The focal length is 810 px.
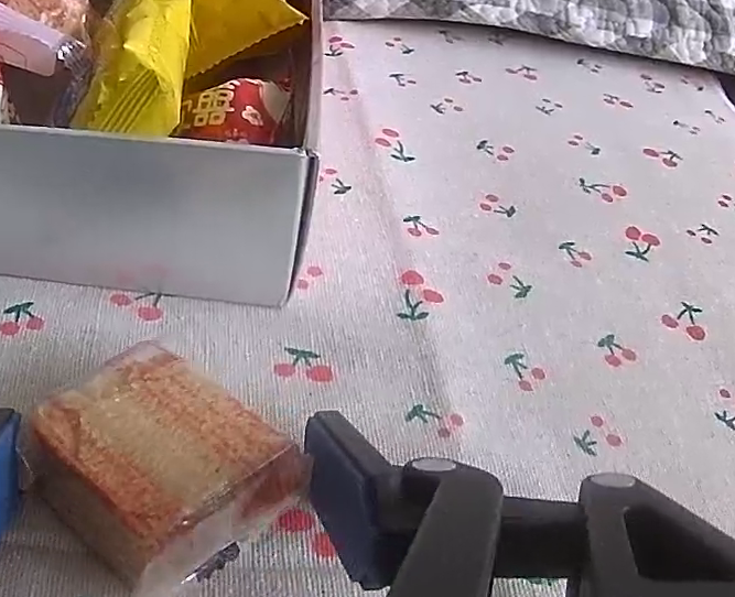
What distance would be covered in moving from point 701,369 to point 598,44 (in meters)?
0.203

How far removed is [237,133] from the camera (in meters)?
0.197

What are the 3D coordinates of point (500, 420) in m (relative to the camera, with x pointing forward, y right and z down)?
(0.188, 0.032, 0.028)

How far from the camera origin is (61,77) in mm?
190

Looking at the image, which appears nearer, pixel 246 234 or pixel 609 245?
pixel 246 234

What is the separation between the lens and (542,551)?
94mm

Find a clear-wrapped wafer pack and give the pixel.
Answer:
(161, 463)

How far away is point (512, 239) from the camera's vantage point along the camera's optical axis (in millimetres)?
246

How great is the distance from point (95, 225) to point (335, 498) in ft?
0.334

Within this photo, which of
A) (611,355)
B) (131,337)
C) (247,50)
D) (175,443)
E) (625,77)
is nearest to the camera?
(175,443)

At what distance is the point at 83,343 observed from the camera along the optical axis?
18.3cm

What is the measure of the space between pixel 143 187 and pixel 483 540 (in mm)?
125

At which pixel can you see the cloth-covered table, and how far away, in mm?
(613,330), 220 mm

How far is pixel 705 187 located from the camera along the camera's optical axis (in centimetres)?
29.3

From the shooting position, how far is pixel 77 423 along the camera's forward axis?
0.418 ft

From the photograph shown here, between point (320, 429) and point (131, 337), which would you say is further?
point (131, 337)

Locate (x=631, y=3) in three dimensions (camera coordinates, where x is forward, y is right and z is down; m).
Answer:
(0.366, 0.134, -0.136)

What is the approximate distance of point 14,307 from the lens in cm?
18.7

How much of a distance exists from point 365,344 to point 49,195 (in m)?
0.084
